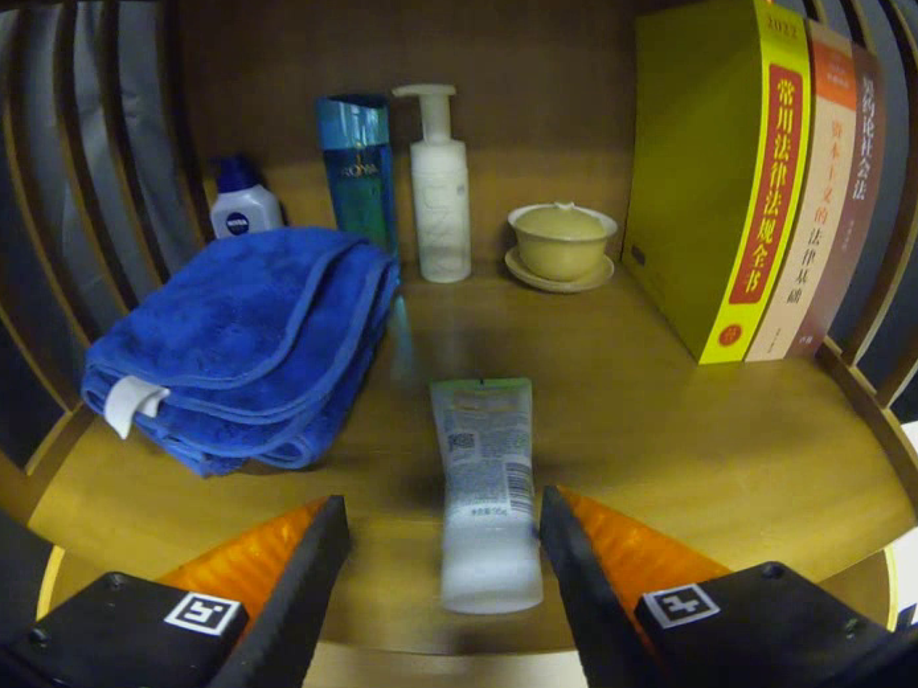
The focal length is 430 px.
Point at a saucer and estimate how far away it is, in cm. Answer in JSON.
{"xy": [599, 274], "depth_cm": 33.7}
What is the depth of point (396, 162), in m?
0.33
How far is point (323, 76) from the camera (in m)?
0.29
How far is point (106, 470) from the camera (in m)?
0.19
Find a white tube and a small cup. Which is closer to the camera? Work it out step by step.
White tube: pixel (482, 479), depth ≈ 16.0 cm
Small cup: pixel (565, 234), depth ≈ 29.7 cm
Compare the depths: 16.0 < 29.7
Closer to the camera: white tube
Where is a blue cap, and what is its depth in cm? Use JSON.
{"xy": [347, 113], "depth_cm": 25.5}
